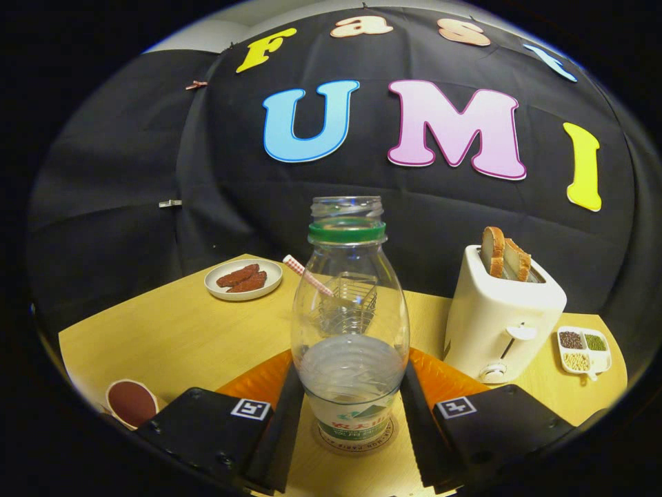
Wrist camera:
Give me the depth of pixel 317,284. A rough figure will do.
4 inches

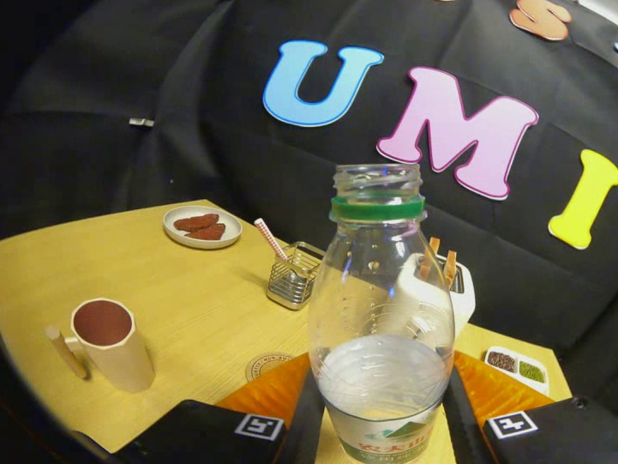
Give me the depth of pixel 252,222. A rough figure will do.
34 inches

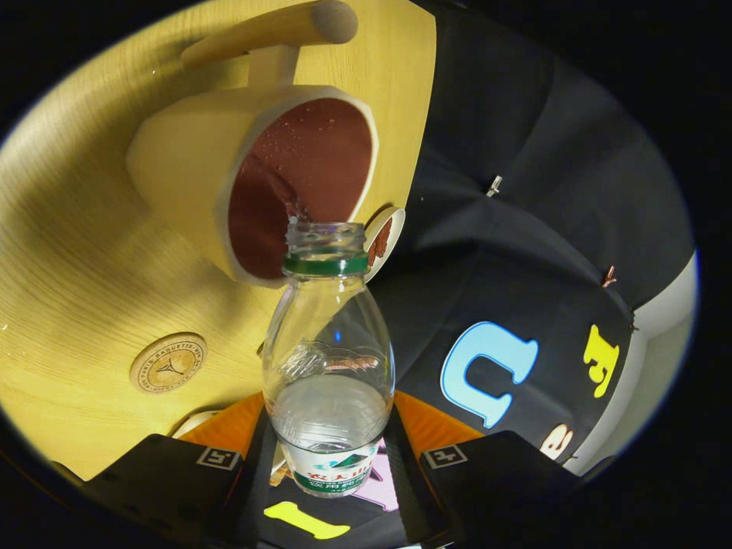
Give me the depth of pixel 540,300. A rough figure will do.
29 inches

